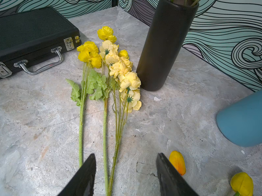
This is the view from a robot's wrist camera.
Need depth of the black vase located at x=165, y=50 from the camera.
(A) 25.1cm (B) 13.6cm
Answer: A
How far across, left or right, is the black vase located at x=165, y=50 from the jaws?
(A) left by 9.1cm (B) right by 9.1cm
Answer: B
